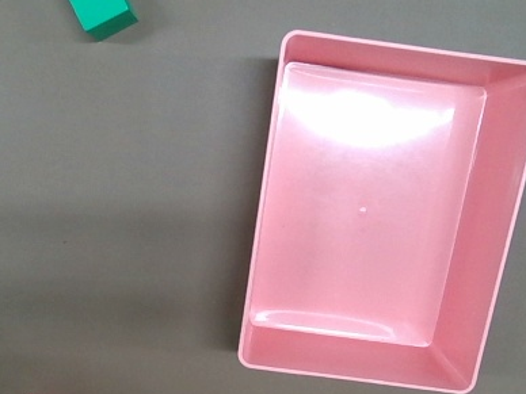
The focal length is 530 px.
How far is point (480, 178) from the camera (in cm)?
55.7
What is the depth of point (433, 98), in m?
0.562
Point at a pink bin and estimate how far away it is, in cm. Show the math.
Location: (389, 206)
Edges: (260, 197), (511, 232)
Apparent span = sqrt((511 - 260)**2 + (232 - 197)**2) = 253 px
Physical span ~ 25.7 cm
Depth = focal length * physical span / apparent span = 530 * 25.7 / 253 = 53.8 cm
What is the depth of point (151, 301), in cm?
62.4
